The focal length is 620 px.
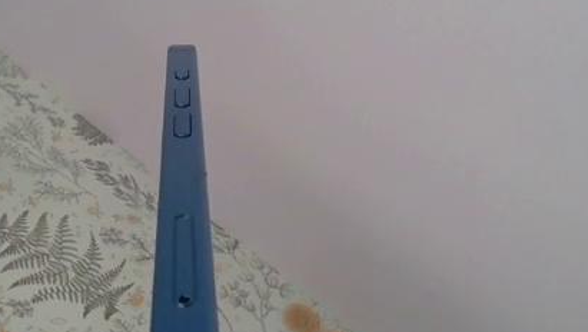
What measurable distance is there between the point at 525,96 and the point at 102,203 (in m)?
0.383

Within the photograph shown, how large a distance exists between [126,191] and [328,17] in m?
0.273

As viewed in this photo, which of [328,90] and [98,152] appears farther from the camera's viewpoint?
[98,152]

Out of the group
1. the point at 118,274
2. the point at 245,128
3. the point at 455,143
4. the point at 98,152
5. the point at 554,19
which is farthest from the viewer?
the point at 98,152

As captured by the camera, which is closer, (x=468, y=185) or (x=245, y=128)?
(x=468, y=185)

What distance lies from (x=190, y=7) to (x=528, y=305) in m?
0.378

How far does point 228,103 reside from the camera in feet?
1.900

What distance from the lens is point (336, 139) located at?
0.543 metres

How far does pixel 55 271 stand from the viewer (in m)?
0.512

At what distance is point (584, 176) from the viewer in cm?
46.7

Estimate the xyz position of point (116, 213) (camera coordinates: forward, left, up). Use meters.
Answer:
(0.591, 0.177, -0.048)

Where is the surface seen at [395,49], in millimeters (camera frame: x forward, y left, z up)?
(490, -74, 88)

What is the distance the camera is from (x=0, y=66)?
2.215 ft

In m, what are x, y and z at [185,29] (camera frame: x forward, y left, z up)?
(0.568, 0.103, 0.128)

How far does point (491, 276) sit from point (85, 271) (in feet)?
1.123

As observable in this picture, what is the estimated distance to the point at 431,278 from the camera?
55.5cm

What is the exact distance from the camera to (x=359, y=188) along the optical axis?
55.2cm

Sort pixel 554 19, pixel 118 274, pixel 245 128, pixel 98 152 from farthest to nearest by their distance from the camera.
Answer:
pixel 98 152
pixel 245 128
pixel 118 274
pixel 554 19

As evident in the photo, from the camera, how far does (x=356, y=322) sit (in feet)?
2.007

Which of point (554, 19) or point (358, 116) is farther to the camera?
point (358, 116)

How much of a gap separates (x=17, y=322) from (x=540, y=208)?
0.411 metres

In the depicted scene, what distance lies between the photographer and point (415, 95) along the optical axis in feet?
1.632

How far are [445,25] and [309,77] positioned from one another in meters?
0.117
